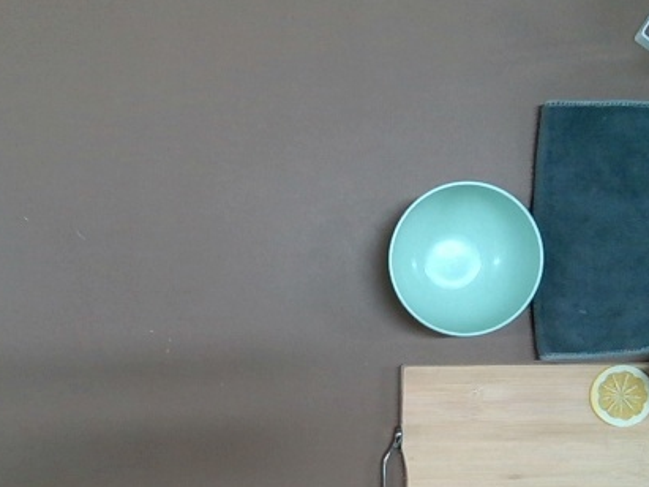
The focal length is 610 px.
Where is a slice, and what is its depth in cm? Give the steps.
Pixel: (622, 394)
Opposite edges: (622, 366), (622, 426)
Span in the image = 426 − 366 = 60 px
Real span ≈ 5.7 cm
Depth = focal length × real span ÷ span in the image = 610 × 5.7 ÷ 60 = 58.0 cm
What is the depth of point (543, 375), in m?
0.576
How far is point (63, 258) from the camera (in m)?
0.592
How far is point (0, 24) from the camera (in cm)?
58.2
